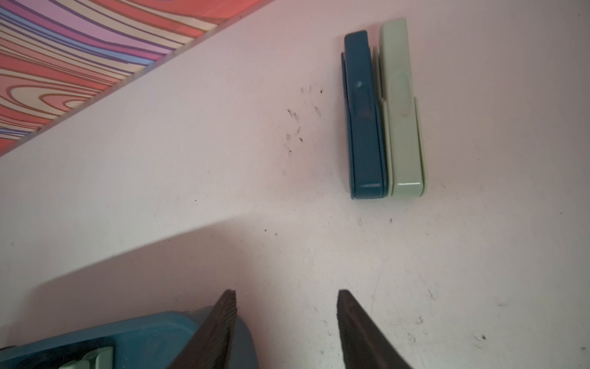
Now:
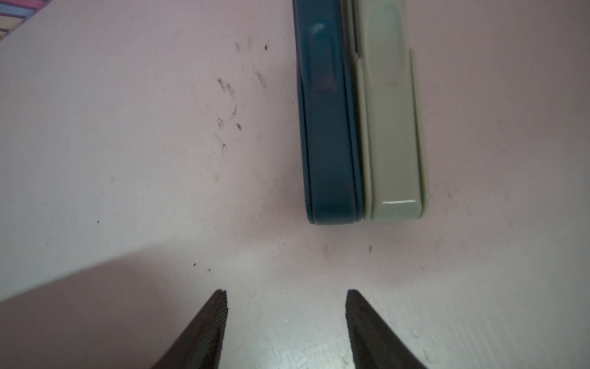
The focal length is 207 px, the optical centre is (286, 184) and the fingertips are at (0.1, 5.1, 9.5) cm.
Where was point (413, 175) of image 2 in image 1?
[417, 169]
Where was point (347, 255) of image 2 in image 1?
[374, 224]
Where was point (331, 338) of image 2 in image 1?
[362, 281]
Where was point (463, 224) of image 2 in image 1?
[453, 205]
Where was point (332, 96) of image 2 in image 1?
[368, 121]
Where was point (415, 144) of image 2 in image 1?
[418, 150]
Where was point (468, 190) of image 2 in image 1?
[456, 183]
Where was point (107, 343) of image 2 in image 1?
[194, 286]
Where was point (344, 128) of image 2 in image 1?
[376, 140]
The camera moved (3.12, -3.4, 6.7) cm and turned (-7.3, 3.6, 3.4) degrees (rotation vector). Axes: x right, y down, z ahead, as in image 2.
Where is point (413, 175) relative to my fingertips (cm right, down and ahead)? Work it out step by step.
In image 1: (417, 169)
Lens distortion: small
With the camera's turn undone = (417, 169) rotated by (7.3, -3.6, -3.4) degrees = (400, 136)
Shift in y = 136 - 175 = -39 px
Pixels from centre = 136 - 184 = -48 px
Depth = (focal length · move down - pixels from centre · move ahead) / shift = (207 · (-3.4) - (-48) · 6.7) / (-39) = (-703.8 - (-321.6)) / (-39) = -382.2 / (-39) = 9.8 cm
Right of the camera = (x - centre x) · depth / focal length = (413 - 286) · 9.8 / 207 = 6.0 cm
Down from the camera = (y - centre y) · depth / focal length = (175 - 184) · 9.8 / 207 = -0.4 cm
From the fingertips = (right, down, depth) - fingertips = (6.0, -0.4, 9.8) - (0.1, 5.1, 9.5) = (5.9, -5.5, 0.3) cm
Between the fingers? no
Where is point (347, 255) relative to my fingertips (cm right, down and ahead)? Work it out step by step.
In image 1: (374, 224)
Lens distortion: small
With the camera's turn undone = (374, 224) rotated by (7.3, -3.6, -3.4) degrees = (359, 192)
Shift in y = 192 - 255 = -63 px
Pixels from centre = 192 - 184 = 8 px
Depth = (focal length · move down - pixels from centre · move ahead) / shift = (207 · (-3.4) - 8 · 6.7) / (-63) = (-703.8 - 53.6) / (-63) = -757.4 / (-63) = 12.0 cm
Right of the camera ≈ 3.5 cm
Down from the camera ≈ 3.8 cm
From the fingertips = (right, down, depth) - fingertips = (3.5, 3.8, 12.0) - (0.1, 5.1, 9.5) = (3.4, -1.3, 2.5) cm
Between the fingers? no
